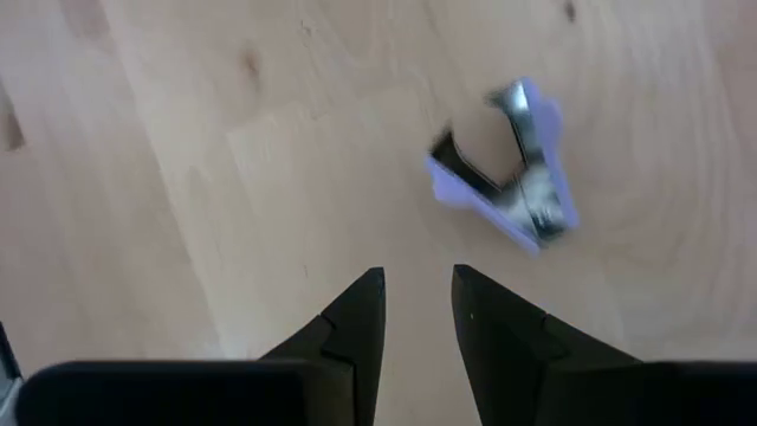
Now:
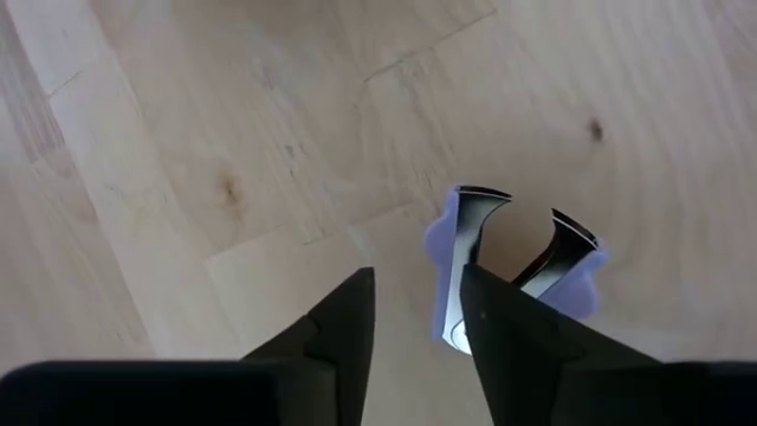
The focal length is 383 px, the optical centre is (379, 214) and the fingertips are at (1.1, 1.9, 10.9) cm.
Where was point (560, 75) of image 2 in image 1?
out of view
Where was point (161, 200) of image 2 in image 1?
[190, 77]
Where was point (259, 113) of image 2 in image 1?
out of view
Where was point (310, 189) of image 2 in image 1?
[323, 67]
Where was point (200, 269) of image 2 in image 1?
[222, 141]
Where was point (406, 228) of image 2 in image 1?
[405, 107]
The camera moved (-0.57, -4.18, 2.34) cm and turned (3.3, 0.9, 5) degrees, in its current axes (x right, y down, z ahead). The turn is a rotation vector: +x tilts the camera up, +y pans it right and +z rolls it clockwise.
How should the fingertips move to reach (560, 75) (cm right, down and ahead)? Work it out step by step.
Match in image 1: out of view, so can't triangulate
Depth ~ 11.4 cm
Right of the camera = (x - centre x) * depth / focal length = (560 - 379) * 11.4 / 383 = 5.4 cm
Down from the camera = (y - centre y) * depth / focal length = (75 - 214) * 11.4 / 383 = -4.1 cm
From the fingertips = (right, down, depth) - fingertips = (5.4, -4.1, 11.4) - (1.1, 1.9, 10.9) = (4.3, -6.0, 0.5) cm
Between the fingers? no
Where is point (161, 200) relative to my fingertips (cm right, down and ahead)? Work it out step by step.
Match in image 1: (190, 77)
Lens distortion: small
With the camera's turn undone = (190, 77) rotated by (-3.3, -0.9, -5) degrees = (176, 117)
Parallax in y = 117 - 200 = -83 px
Pixels from centre = 117 - 214 = -97 px
Depth = (focal length * move down - pixels from centre * move ahead) / parallax = (383 * (-4.18) - (-97) * 2.34) / (-83) = (-1600.94 - (-226.98)) / (-83) = -1373.96 / (-83) = 16.6 cm
Right of the camera = (x - centre x) * depth / focal length = (161 - 379) * 16.6 / 383 = -9.4 cm
Down from the camera = (y - centre y) * depth / focal length = (200 - 214) * 16.6 / 383 = -0.6 cm
From the fingertips = (right, down, depth) - fingertips = (-9.4, -0.6, 16.6) - (1.1, 1.9, 10.9) = (-10.5, -2.5, 5.7) cm
Between the fingers? no
